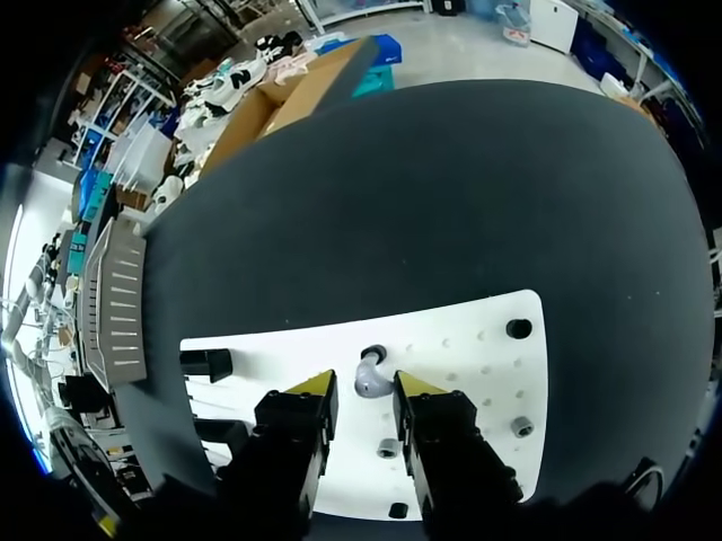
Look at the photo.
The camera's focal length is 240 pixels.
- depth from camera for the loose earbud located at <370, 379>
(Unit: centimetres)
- 9.4 cm
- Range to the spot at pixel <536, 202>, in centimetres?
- 12.1 cm
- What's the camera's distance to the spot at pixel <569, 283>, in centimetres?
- 11.0 cm
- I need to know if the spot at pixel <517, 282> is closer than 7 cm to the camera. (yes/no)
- No
